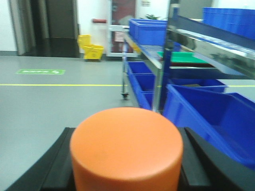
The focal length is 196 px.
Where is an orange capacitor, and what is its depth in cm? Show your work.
Location: (127, 137)
Opposite edges: (70, 149), (183, 149)
Apparent size = 183 − 70 = 113 px
Actual size ≈ 4.6 cm
Depth = focal length × actual size ÷ apparent size = 196 × 4.6 ÷ 113 = 8.0 cm
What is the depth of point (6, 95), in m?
2.525
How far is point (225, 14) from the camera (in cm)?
115.2
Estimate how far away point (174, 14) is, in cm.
89.5
